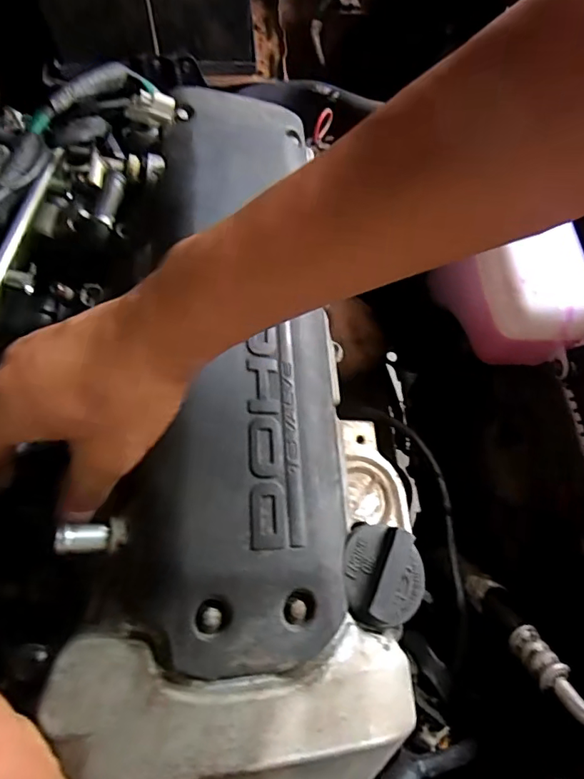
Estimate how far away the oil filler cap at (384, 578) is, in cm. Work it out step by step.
Edge pixels: (383, 525), (383, 632)
Actual size ≈ 6.1 cm
Apparent size = 632 − 525 = 107 px
Focal length ≈ 510 px
Distance = focal length × actual size ÷ apparent size = 510 × 6.1 ÷ 107 = 29.1 cm
